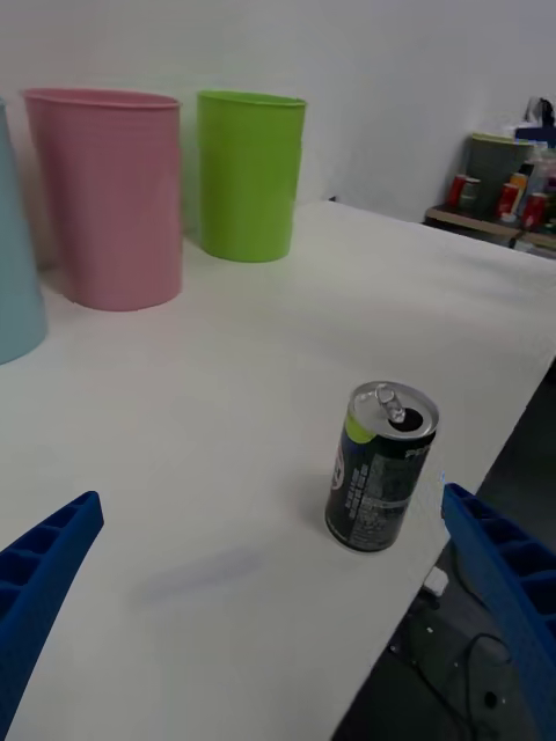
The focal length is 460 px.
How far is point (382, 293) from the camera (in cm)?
65.8
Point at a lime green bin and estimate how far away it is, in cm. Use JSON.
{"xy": [244, 174], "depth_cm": 64.7}
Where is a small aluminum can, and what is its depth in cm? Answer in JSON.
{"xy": [381, 468], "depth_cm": 25.5}
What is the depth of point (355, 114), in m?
1.009
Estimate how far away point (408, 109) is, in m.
1.172
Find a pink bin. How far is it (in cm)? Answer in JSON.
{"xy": [109, 196], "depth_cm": 48.0}
